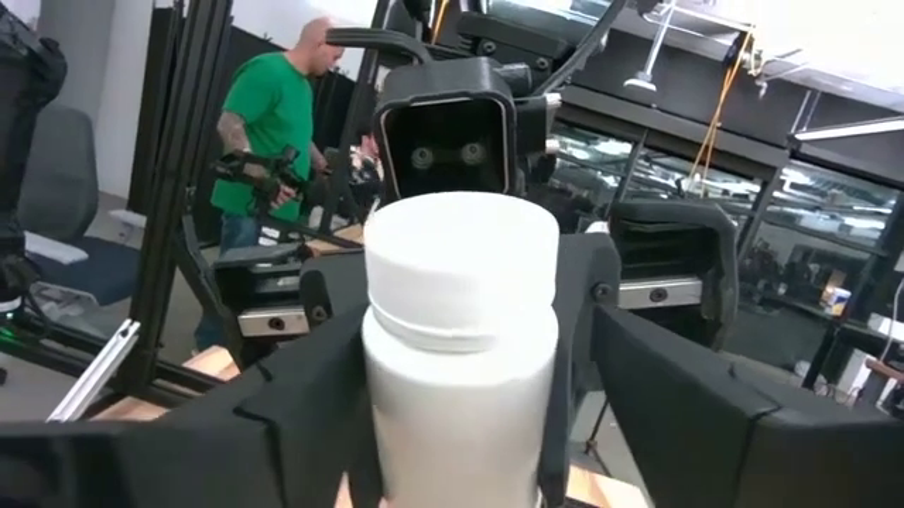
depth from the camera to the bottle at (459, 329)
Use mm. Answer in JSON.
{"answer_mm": 75}
